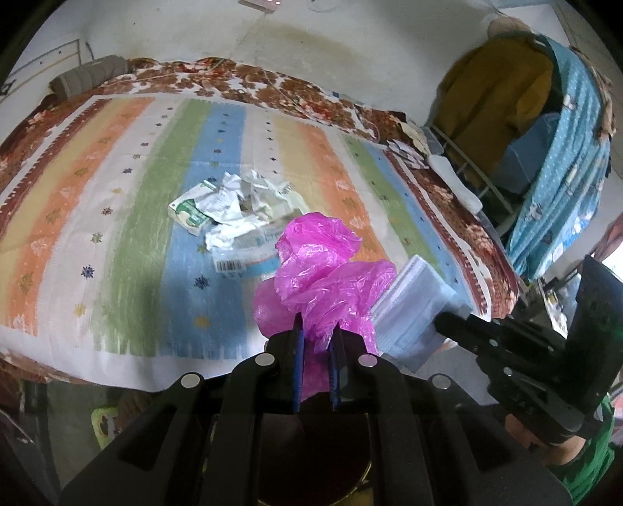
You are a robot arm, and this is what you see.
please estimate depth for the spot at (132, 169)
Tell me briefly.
Roughly 36.3 centimetres.
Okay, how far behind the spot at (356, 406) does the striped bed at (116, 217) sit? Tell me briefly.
Around 23.0 centimetres deeper.
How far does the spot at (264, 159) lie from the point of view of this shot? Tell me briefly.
Approximately 55.5 centimetres.
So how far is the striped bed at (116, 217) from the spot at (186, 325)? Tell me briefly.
22.9 centimetres
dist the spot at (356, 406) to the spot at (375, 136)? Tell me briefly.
I get 120.4 centimetres.
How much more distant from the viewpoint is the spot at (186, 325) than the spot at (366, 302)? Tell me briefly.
The gap is 14.7 centimetres.
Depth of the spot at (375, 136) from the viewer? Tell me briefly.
That's 104.5 centimetres.
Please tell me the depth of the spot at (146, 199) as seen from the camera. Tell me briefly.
It's 34.1 centimetres away.
